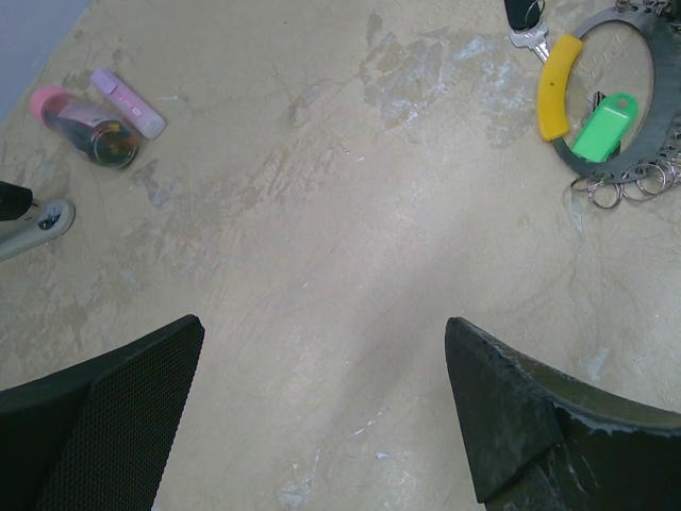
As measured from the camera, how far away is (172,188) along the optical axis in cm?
36.8

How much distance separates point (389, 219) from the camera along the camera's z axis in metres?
0.296

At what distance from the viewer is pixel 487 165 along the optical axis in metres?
0.285

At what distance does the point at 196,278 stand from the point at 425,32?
0.271 m

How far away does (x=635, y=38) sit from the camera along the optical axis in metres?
0.279

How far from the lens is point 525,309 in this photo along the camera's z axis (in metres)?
0.253

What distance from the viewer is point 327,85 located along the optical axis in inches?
13.66

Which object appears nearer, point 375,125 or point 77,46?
point 375,125

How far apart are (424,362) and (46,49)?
55.5cm

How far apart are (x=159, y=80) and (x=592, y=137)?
0.392 meters

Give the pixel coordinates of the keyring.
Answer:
[569,160]

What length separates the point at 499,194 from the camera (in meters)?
0.277

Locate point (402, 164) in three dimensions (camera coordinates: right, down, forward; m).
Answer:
(0.042, -0.070, 0.305)

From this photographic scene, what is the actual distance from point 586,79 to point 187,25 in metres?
0.378

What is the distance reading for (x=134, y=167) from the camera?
15.35 inches

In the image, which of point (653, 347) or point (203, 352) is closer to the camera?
point (653, 347)

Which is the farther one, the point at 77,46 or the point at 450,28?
the point at 77,46

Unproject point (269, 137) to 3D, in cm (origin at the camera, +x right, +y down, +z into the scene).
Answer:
(-6.5, -10.3, 35.0)
